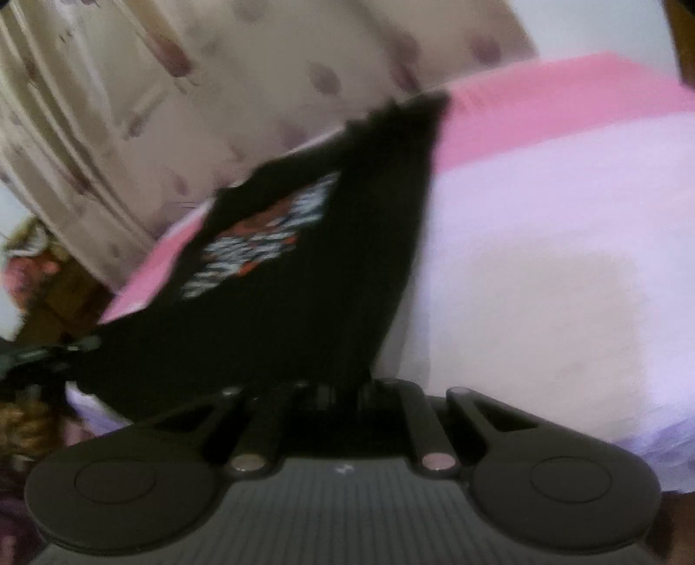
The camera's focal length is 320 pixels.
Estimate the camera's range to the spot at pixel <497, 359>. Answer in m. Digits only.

0.147

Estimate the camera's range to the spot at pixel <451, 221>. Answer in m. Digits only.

0.235

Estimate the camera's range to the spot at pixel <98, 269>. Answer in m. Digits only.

1.054

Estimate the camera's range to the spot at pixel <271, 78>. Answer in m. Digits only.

0.554

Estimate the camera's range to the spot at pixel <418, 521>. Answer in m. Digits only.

0.045

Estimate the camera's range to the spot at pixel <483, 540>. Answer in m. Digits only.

0.039

